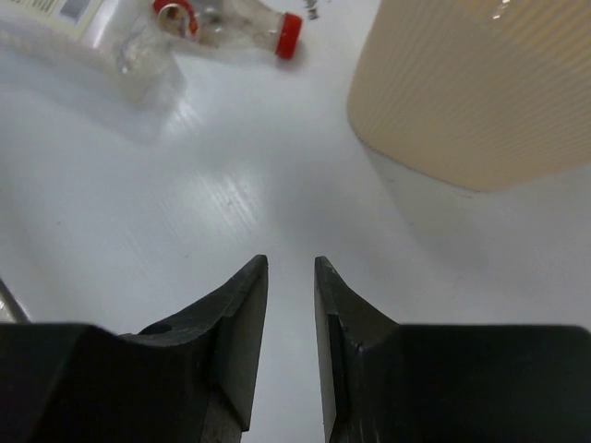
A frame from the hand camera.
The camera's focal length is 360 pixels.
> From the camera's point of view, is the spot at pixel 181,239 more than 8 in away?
Yes.
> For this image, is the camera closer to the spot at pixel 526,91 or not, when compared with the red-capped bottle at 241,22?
Yes.
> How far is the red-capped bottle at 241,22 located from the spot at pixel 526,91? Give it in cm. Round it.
28
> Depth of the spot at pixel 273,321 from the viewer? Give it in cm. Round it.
33
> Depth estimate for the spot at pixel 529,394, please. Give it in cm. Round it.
3
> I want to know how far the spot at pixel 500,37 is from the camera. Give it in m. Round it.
0.17
